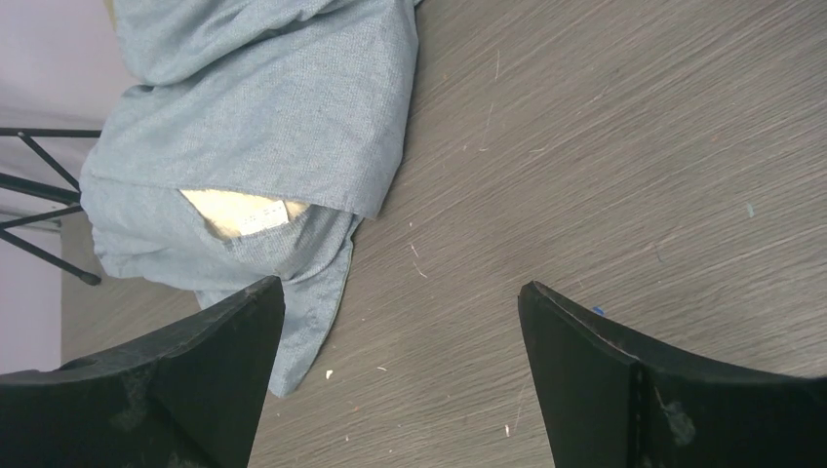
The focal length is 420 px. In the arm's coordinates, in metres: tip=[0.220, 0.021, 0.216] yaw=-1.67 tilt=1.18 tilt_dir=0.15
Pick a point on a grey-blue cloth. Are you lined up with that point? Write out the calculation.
Grey-blue cloth: at (262, 114)
Where the gripper would land, going straight down: (548, 316)
Error right in the picture: about -0.232 m
Error up in the picture: about 0.196 m
Picture right, in the arm's axes = (cos(yaw), sin(yaw)) = (cos(-1.67), sin(-1.67)) = (-0.099, -0.995)
Picture up, in the arm's axes = (-sin(yaw), cos(yaw)) = (0.995, -0.099)
Move = error right * picture right + error up * picture up = -0.232 * (-0.099, -0.995) + 0.196 * (0.995, -0.099) = (0.218, 0.211) m
New position = tip + move = (0.220, 0.021) + (0.218, 0.211) = (0.438, 0.232) m
Distance to move = sqrt(0.218^2 + 0.211^2) = 0.303 m
Lined up (within 0.02 m)? 0.303 >= 0.02, so no
